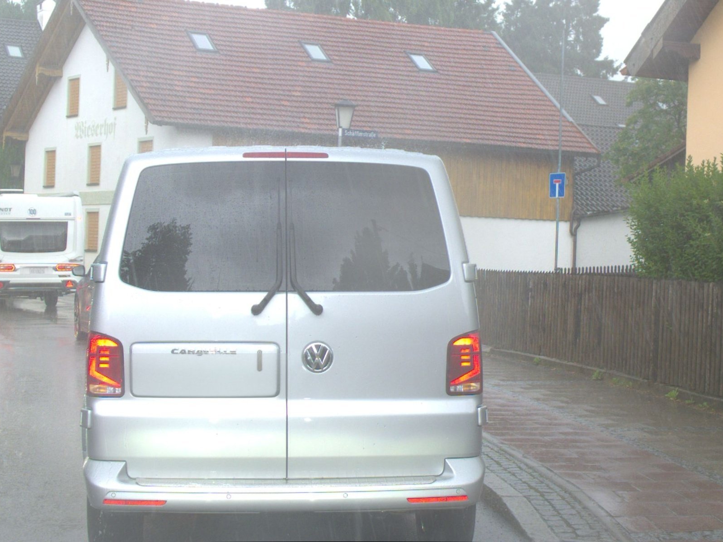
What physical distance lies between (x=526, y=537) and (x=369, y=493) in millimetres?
692

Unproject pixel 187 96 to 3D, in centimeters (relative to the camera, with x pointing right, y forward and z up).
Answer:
(-498, 4432, 498)

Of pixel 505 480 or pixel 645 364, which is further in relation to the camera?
pixel 645 364

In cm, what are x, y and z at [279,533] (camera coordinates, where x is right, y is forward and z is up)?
(-35, 655, -110)

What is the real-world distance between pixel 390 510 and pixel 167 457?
976 mm

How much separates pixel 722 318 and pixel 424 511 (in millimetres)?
7554

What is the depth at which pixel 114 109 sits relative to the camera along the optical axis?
48.7 meters

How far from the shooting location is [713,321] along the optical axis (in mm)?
13886

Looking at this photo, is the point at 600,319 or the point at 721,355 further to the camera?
the point at 600,319

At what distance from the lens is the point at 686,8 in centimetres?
1994

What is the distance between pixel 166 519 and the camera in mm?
6510

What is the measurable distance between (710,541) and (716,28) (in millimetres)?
13774

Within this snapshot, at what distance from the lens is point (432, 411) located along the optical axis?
22.1 feet

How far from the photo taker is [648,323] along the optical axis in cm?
1552

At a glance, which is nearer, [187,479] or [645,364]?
[187,479]

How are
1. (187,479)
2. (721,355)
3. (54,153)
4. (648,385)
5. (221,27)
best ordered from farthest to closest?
1. (54,153)
2. (221,27)
3. (648,385)
4. (721,355)
5. (187,479)

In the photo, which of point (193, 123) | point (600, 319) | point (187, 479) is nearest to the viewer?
point (187, 479)

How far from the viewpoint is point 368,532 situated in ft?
21.5

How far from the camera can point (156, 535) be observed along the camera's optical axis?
21.4 feet

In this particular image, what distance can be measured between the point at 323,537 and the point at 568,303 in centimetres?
1160

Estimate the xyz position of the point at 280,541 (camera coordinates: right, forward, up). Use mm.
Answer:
(-345, 6582, -1145)

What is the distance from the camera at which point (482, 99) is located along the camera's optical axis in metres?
50.0

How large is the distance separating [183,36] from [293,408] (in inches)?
1663
